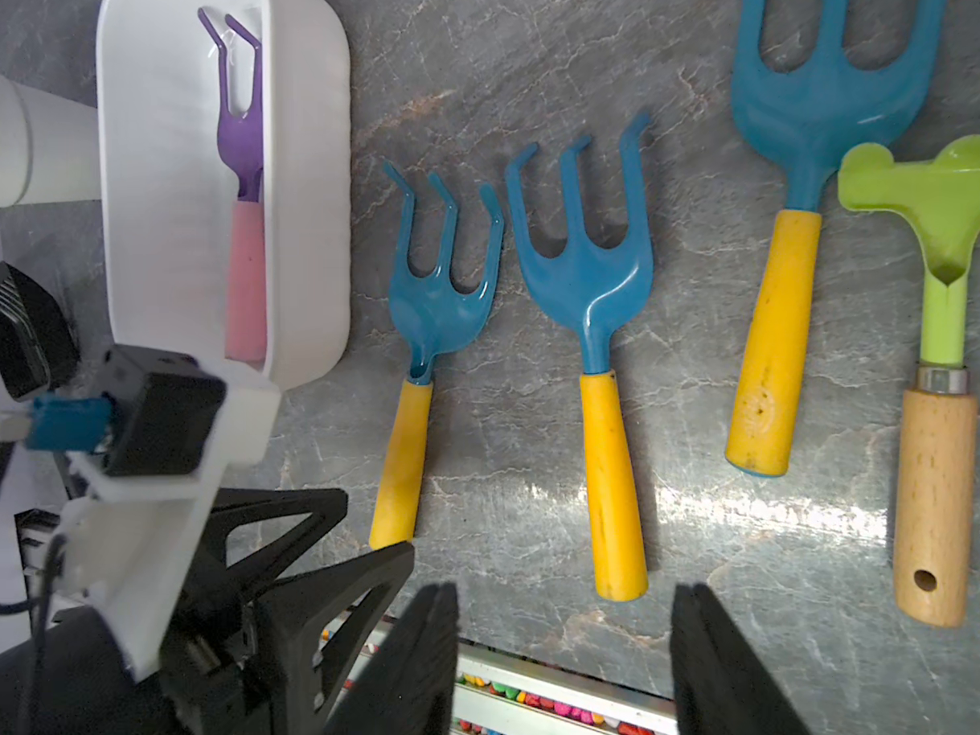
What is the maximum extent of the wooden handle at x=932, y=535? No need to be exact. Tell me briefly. 78 millimeters, roughly.
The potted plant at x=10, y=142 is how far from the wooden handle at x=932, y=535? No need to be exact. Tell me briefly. I get 561 millimeters.
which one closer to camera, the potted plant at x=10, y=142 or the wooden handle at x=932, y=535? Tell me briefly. Looks like the wooden handle.
